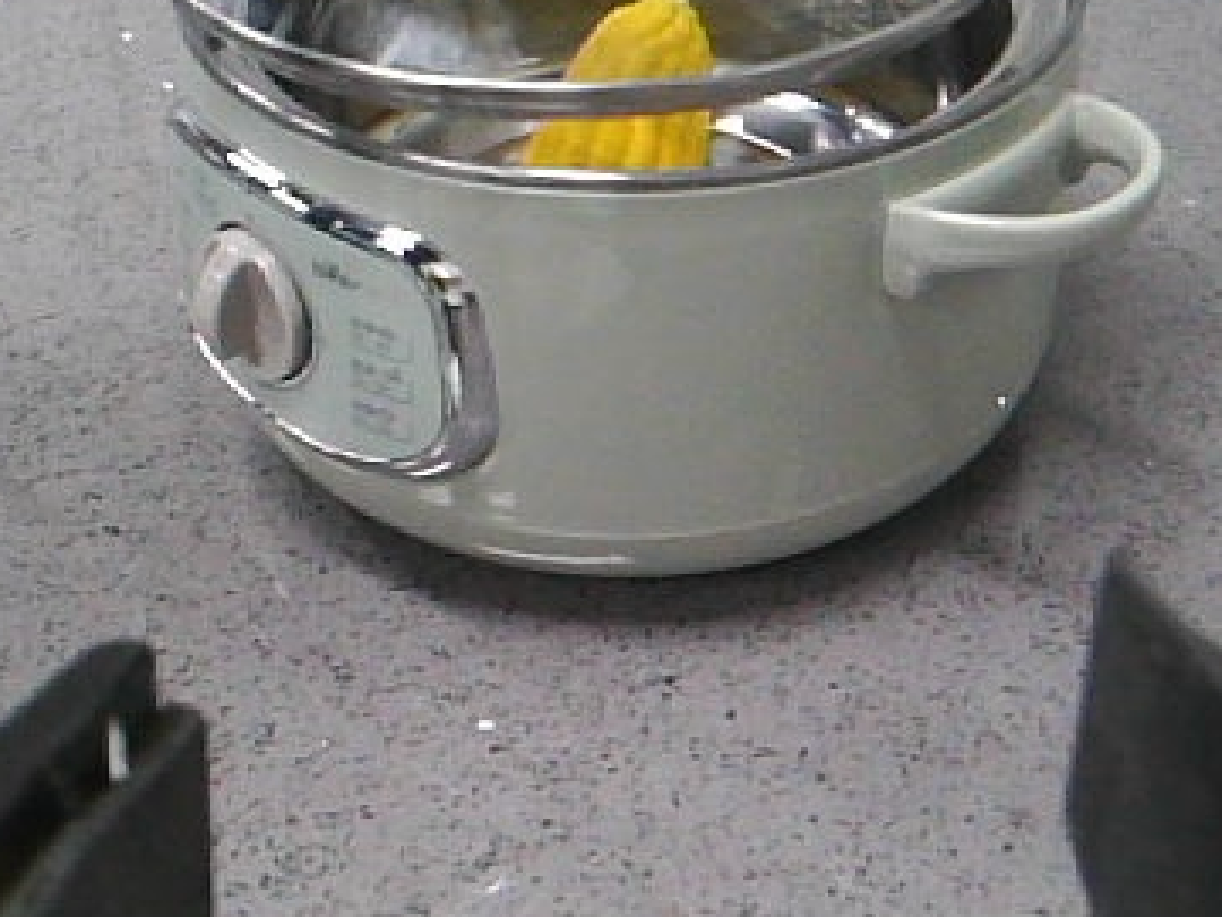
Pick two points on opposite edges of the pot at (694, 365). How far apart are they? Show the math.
Real size: about 22.0 cm
Opposite edges: (182, 192), (1079, 58)
Size in pixels = sqrt((1079 - 182)^2 + (192 - 58)^2) = 907 px
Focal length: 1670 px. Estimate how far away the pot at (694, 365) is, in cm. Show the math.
Depth = focal length * real size / size in pixels = 1670 * 22.0 / 907 = 40.5 cm
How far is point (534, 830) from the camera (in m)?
0.38
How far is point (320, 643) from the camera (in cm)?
42.6
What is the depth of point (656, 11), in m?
0.46
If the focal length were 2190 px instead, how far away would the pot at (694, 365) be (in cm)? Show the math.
Depth = focal length * real size / size in pixels = 2190 * 22.0 / 907 = 53.1 cm
